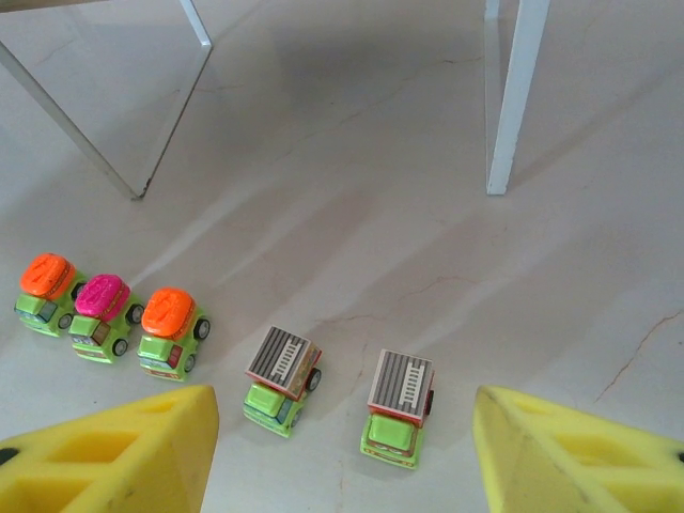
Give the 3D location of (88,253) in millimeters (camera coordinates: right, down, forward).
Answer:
(-196, -2, 325)

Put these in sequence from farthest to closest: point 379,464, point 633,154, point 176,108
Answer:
point 176,108
point 633,154
point 379,464

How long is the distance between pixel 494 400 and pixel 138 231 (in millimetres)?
313

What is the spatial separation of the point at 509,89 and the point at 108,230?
304mm

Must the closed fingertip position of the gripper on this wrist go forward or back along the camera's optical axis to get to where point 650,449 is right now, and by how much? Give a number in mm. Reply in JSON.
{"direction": "back", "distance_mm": 30}

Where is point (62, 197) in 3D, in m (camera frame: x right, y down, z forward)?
(-0.242, -0.052, 0.364)

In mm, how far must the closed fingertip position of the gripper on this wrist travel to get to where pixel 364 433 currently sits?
129

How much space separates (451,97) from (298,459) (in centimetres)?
28.6

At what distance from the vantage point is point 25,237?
0.35 metres

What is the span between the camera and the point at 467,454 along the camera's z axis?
0.691 feet

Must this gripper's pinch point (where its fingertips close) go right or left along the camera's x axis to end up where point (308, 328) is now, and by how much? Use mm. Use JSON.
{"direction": "left", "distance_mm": 21}

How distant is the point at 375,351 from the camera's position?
246 mm

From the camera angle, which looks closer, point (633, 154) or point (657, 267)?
point (657, 267)

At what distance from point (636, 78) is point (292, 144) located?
268 millimetres

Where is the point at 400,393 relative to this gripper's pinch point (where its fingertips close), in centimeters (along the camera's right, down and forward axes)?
(2.7, 3.1, 10.2)

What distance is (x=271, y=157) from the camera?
34.1cm

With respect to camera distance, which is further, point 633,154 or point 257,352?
point 633,154

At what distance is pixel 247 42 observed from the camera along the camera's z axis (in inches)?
17.04

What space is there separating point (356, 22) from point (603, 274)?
0.33 metres

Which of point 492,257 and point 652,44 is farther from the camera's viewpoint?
point 652,44

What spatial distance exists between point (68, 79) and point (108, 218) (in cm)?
23.1

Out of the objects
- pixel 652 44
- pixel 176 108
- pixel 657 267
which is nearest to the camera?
pixel 657 267

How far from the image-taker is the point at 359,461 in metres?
0.22

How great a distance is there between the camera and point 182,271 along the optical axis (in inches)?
11.81

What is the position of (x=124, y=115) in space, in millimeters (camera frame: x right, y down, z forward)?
(-210, -137, 407)

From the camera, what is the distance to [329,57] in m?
0.39

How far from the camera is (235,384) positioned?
251 mm
